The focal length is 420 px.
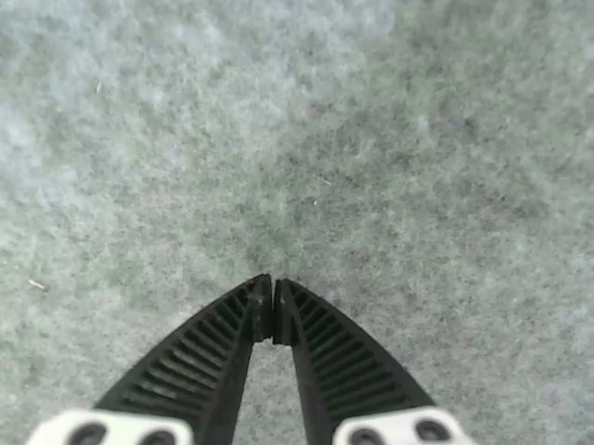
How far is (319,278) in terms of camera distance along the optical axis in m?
0.128

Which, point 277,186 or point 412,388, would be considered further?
point 277,186

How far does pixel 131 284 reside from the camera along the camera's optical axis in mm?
126

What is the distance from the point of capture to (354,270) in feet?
0.418

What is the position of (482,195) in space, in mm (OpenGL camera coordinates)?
(51, 8, -122)

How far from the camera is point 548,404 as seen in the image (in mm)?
143

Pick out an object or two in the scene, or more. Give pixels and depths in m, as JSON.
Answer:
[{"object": "carpet", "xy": [418, 138], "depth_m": 0.117}]

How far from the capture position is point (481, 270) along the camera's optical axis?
5.07 inches

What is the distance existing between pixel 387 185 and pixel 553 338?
76 millimetres

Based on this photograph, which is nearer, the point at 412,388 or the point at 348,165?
the point at 412,388

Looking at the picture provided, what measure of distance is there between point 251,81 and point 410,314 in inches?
3.33

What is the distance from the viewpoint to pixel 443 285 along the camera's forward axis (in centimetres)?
12.9

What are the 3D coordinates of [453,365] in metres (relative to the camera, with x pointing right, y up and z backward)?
(0.048, -0.047, -0.137)

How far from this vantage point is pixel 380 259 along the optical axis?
0.415 ft

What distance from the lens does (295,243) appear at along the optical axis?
0.125 meters

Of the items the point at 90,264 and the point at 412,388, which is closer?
the point at 412,388

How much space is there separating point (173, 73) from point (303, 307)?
7.1cm

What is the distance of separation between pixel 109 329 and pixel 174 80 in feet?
0.255
